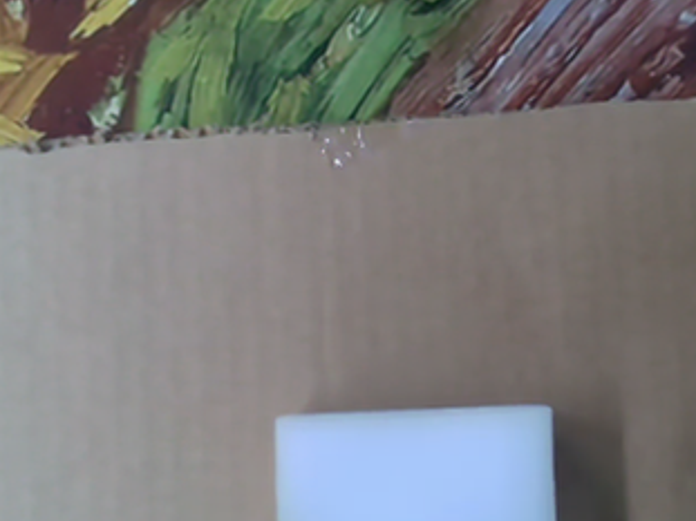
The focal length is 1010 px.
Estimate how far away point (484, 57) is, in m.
0.295
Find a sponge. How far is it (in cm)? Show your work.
Location: (415, 481)
Endpoints: (275, 508), (553, 500)
Apparent size = √((553 − 275)² + (508 − 500)²) = 278 px
True size ≈ 6.7 cm
Depth = focal length × true size / apparent size = 1010 × 6.7 / 278 = 24.3 cm
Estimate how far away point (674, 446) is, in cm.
27.8
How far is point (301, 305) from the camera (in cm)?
28.3
